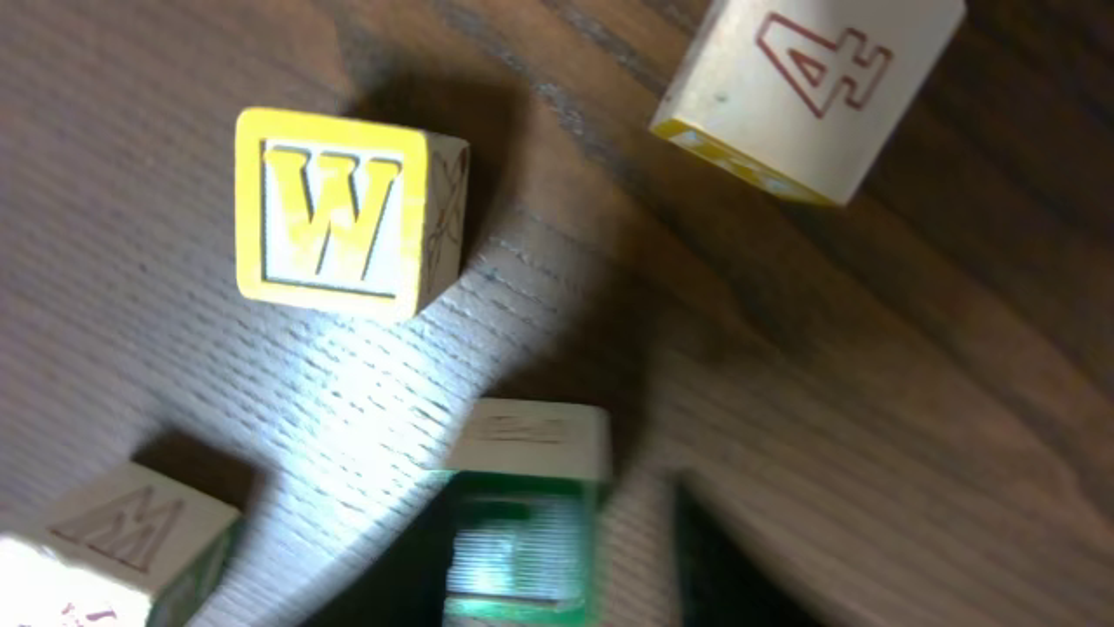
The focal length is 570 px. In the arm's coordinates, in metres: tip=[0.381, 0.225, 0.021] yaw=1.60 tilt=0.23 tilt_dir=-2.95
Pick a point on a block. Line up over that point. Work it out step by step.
Block: pixel (350, 183)
Where the gripper would land: (550, 518)
Gap right in the image ≈ -0.030 m
Gap up in the image ≈ 0.055 m
Image right, in the arm's axes = (cos(yaw), sin(yaw)) = (cos(1.60), sin(1.60)) = (-0.029, 1.000)
Image up, in the arm's axes = (-sin(yaw), cos(yaw)) = (-1.000, -0.029)
Move = gap right × image right + gap up × image up = -0.030 × (-0.029, 1.000) + 0.055 × (-1.000, -0.029) = (-0.054, -0.032) m
Target = tip + move = (0.381, 0.225) + (-0.054, -0.032) = (0.327, 0.193) m
Length of the move = √((-0.054)² + (-0.032)²) = 0.063 m
Lined up before the move (within 0.02 m)? 0.063 ≥ 0.02, so no
